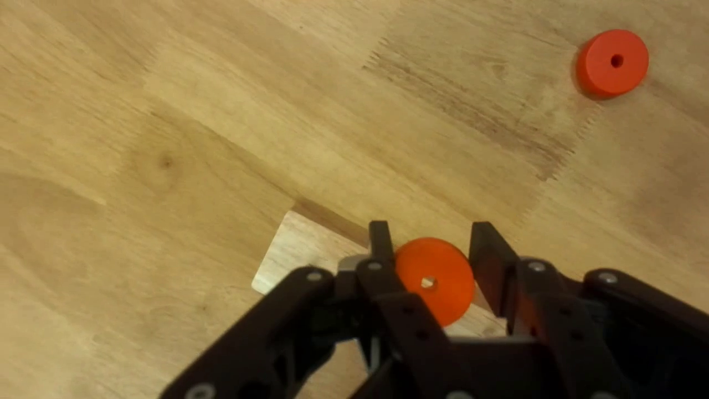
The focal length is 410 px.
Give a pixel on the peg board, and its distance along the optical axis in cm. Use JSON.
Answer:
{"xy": [299, 241], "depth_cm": 24.3}

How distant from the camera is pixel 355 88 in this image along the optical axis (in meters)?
0.244

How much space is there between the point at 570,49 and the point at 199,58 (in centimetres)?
22.1

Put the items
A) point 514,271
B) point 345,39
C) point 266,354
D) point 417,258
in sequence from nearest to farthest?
point 266,354
point 514,271
point 417,258
point 345,39

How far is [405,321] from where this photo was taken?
93 millimetres

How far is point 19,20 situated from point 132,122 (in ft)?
0.299

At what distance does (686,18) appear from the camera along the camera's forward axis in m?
0.237

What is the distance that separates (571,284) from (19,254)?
12.25 inches

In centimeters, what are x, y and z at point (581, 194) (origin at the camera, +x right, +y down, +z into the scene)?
(13.8, -0.4, 24.9)

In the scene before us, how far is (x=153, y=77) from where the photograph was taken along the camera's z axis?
9.72 inches

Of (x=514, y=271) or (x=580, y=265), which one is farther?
(x=580, y=265)

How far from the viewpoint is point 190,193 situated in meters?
0.252

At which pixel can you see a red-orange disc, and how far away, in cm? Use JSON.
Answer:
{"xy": [442, 284], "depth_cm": 16.6}

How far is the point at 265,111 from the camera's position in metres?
0.247

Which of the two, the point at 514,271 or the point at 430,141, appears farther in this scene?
the point at 430,141

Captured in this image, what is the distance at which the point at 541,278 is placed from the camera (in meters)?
0.120

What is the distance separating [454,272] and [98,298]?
227 millimetres

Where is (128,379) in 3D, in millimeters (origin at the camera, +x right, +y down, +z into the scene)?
(-148, 115, 265)

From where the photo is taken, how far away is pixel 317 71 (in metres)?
0.244
